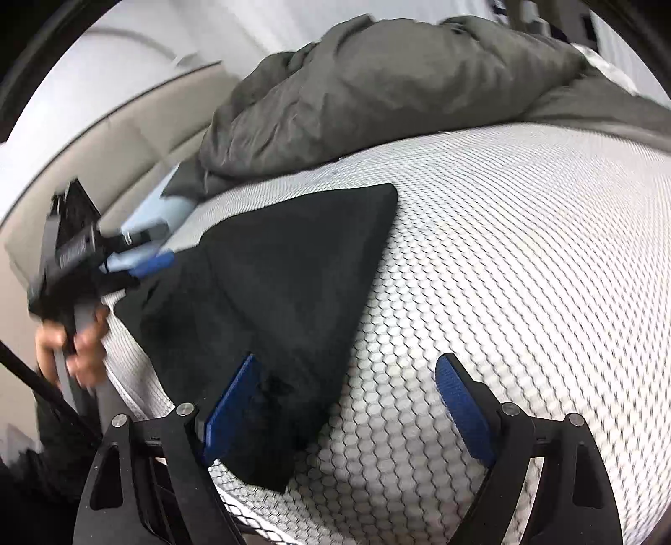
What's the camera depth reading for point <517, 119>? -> roughly 13.4 inches
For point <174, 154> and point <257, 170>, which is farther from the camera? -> point <174, 154>
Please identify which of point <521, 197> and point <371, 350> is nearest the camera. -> point <371, 350>
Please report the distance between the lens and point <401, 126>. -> roughly 16.3 inches
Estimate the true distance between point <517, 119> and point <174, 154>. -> roughly 62.6 inches
